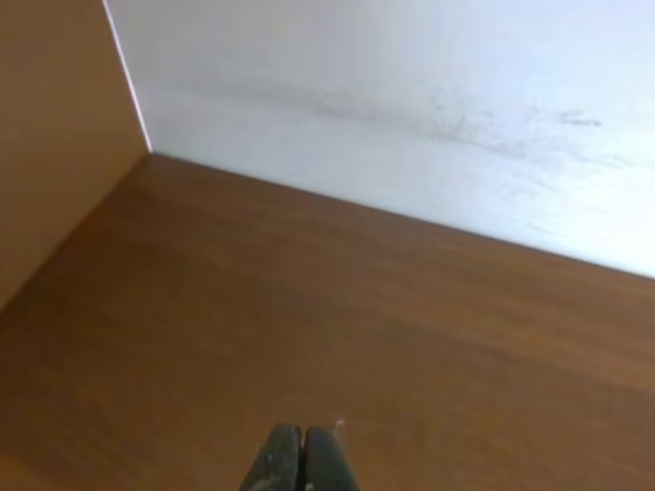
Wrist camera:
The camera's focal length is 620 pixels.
Camera-to-pixel <163, 199> range, in millimetres? Answer: 788mm
Camera-to-pixel <295, 308> range, in millimetres? Answer: 659mm
Camera-to-pixel <97, 8> range, in millimetres? Answer: 675mm
Camera-to-pixel <644, 389> range, in millimetres? Answer: 583mm
